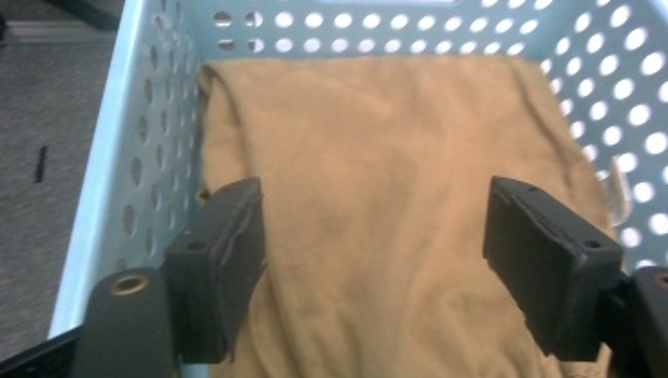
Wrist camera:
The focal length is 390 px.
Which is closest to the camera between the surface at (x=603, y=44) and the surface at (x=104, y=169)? The surface at (x=104, y=169)
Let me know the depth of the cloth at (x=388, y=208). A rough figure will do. Approximately 164mm
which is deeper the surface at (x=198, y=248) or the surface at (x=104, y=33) The surface at (x=104, y=33)
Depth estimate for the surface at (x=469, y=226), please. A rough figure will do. Approximately 171mm
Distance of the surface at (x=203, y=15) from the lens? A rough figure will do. Approximately 186mm
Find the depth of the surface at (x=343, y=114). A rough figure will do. Approximately 186mm
